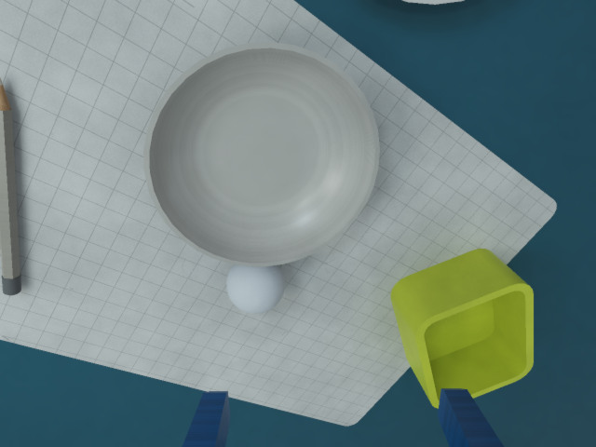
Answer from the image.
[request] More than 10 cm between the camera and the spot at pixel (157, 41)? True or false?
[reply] True
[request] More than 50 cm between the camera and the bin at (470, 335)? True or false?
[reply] False
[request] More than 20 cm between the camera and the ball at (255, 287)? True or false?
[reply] True
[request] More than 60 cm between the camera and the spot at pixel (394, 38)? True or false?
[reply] False
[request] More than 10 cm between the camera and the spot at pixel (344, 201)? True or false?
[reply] True
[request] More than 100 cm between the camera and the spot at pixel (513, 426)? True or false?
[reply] False
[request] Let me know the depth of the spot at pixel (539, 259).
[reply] 37.5 cm
